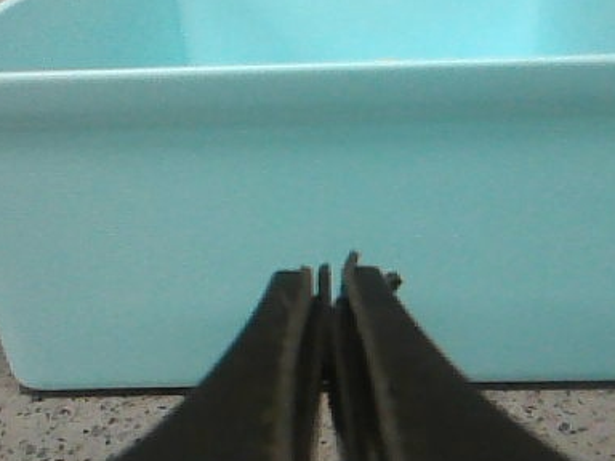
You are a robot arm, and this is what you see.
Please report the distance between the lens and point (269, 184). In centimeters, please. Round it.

20 cm

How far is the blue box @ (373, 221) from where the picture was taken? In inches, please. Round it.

8 in

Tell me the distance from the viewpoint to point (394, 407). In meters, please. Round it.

0.08 m

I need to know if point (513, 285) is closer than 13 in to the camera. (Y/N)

Y

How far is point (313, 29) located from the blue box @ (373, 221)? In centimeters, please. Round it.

30 cm

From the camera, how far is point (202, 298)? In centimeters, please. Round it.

22 cm

